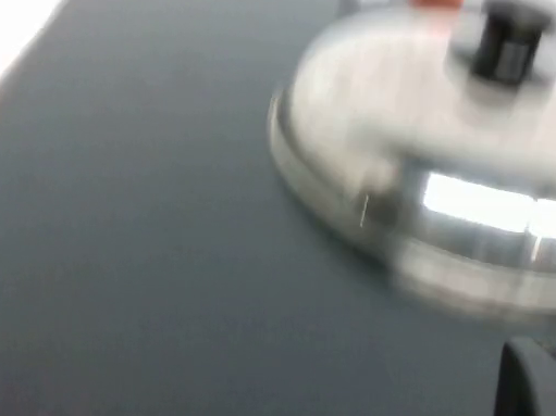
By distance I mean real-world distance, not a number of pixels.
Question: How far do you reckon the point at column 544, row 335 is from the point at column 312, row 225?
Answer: Looks like 4.3 inches.

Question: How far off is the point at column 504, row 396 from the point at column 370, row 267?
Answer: Roughly 7.1 inches.

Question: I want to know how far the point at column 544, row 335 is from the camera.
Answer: It's about 10.6 inches away.

